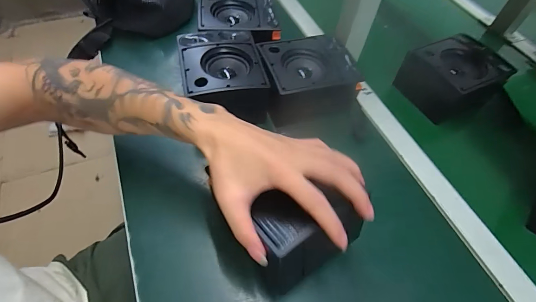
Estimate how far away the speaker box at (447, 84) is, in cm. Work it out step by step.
Endpoints: (483, 44), (418, 109)
Actual span ≈ 16.6 cm
Span in pixels = √((483 − 418)² + (109 − 44)²) = 92 px
Focal length ≈ 300 px
Depth = focal length × actual span / span in pixels = 300 × 16.6 / 92 = 54.1 cm
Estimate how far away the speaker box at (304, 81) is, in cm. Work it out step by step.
Endpoints: (271, 97), (363, 79)
Actual span ≈ 15.6 cm
Span in pixels = √((363 − 271)² + (97 − 79)²) = 94 px
Depth = focal length × actual span / span in pixels = 300 × 15.6 / 94 = 49.8 cm
